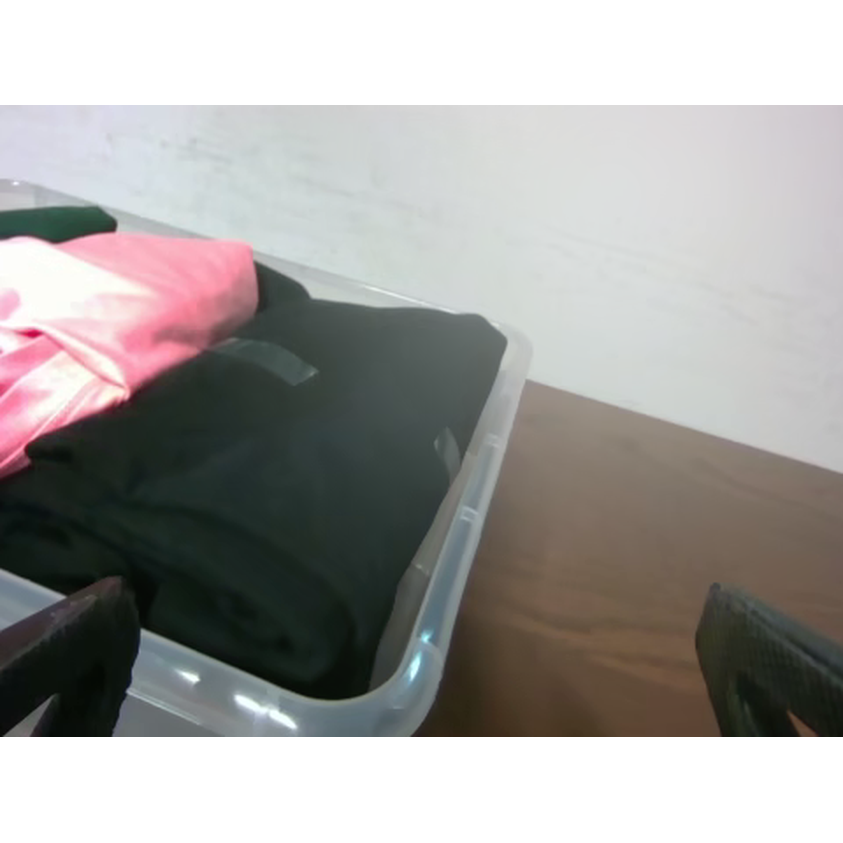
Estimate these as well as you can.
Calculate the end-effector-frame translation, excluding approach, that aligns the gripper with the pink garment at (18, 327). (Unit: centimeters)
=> left by 14.1 cm; up by 1.8 cm
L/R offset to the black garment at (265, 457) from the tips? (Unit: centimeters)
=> left by 4.8 cm
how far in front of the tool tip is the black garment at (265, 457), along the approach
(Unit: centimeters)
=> about 8.8 cm
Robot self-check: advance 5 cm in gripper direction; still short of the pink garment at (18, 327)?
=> yep
